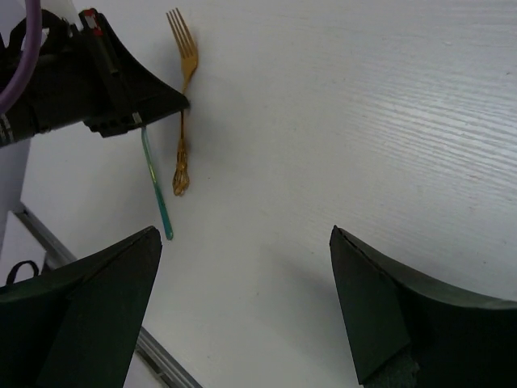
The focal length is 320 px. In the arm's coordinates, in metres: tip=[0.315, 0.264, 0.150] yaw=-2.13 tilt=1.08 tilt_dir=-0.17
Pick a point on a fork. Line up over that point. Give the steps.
Fork: pixel (187, 48)
Spot straight below the gripper: (344, 228)
Gap right in the image ≈ -0.178 m
Gap up in the image ≈ 0.204 m
Image right, in the arm's axes = (cos(yaw), sin(yaw)) = (cos(-2.13), sin(-2.13)) = (-0.531, -0.848)
Image up, in the arm's axes = (-sin(yaw), cos(yaw)) = (0.848, -0.531)
Move = gap right × image right + gap up × image up = -0.178 × (-0.531, -0.848) + 0.204 × (0.848, -0.531) = (0.268, 0.043) m
New position = tip + move = (0.315, 0.264) + (0.268, 0.043) = (0.583, 0.307) m
Distance to move = √(0.268² + 0.043²) = 0.271 m
Lined up already (within 0.02 m)? 0.271 ≥ 0.02, so no
